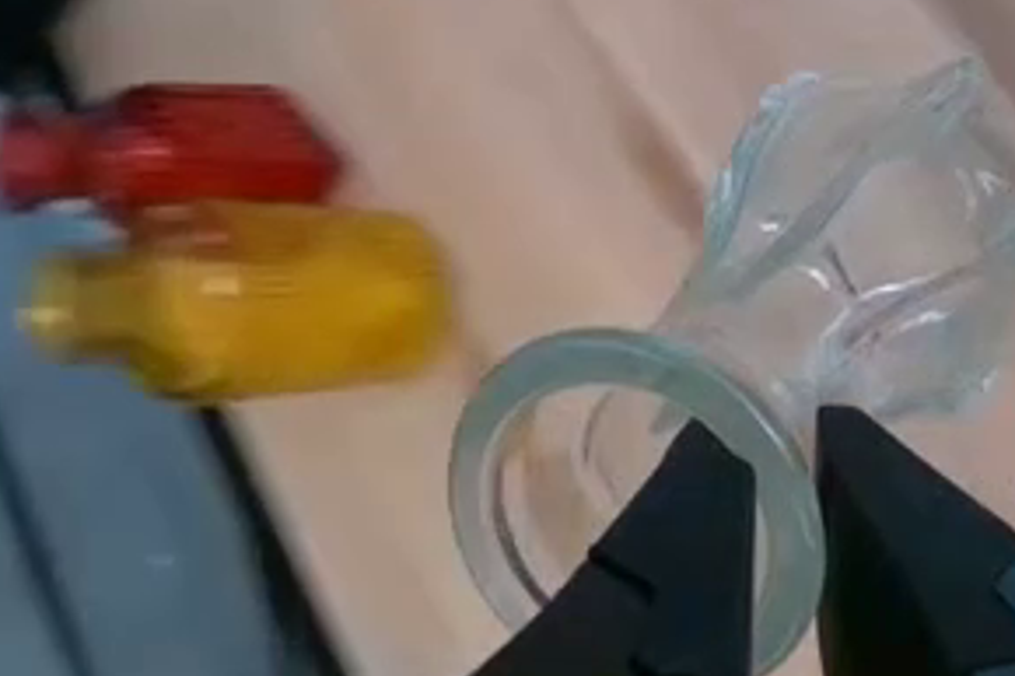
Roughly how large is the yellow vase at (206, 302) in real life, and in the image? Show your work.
True span ≈ 13.4 cm
Opposite edges: (29, 302), (449, 302)
Span in the image = 449 - 29 = 420 px
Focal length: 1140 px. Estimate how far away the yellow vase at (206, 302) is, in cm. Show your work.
Distance from the camera = focal length × true span / span in the image = 1140 × 13.4 / 420 = 36.4 cm
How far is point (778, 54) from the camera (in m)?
0.34
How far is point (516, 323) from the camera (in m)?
0.39
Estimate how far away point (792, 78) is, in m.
0.34
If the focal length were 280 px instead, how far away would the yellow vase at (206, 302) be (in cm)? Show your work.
Distance from the camera = focal length × true span / span in the image = 280 × 13.4 / 420 = 8.9 cm
